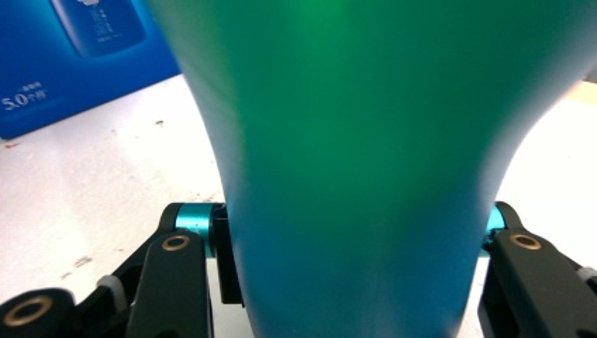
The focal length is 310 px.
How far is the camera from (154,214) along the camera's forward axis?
19.8 centimetres

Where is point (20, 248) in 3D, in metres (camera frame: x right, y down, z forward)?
(-0.171, 0.049, 0.187)

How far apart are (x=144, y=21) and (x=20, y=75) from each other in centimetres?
11.9

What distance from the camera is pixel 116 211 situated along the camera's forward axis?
0.203 metres

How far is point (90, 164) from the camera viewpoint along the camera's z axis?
0.806ft

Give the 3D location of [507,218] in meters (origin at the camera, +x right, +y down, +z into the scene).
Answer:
(0.057, 0.014, 0.083)

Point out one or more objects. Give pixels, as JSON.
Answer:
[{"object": "bottle", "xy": [359, 158]}]

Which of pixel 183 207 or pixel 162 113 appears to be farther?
pixel 162 113

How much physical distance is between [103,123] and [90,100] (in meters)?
0.043

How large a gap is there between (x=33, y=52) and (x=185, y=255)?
1.030 feet

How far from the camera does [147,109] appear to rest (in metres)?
0.304

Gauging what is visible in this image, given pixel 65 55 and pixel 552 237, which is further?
pixel 65 55

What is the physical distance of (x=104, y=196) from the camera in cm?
21.5

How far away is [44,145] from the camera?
272 mm

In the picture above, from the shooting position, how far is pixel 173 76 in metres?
0.357

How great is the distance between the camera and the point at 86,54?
0.960 feet

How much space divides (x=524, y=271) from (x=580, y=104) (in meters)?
0.269

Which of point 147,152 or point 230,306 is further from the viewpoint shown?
point 147,152
